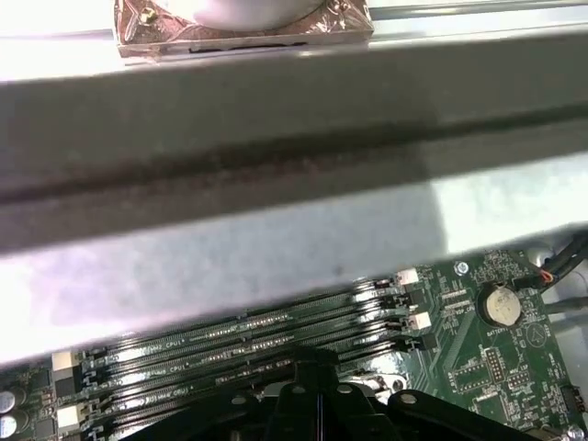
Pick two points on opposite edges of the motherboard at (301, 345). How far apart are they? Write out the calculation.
Actual size ≈ 23.6 cm
Edges: (88, 348), (556, 343)
Size in pixels = sqrt((556 - 88)^2 + (348 - 343)^2) = 468 px
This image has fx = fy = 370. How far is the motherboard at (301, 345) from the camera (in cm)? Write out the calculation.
Depth = focal length * actual size / size in pixels = 370 * 23.6 / 468 = 18.7 cm
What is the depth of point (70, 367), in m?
0.140
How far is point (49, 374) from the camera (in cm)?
15.3
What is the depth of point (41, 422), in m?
0.149
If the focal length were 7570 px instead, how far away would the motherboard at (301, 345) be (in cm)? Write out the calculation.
Depth = focal length * actual size / size in pixels = 7570 * 23.6 / 468 = 381.7 cm
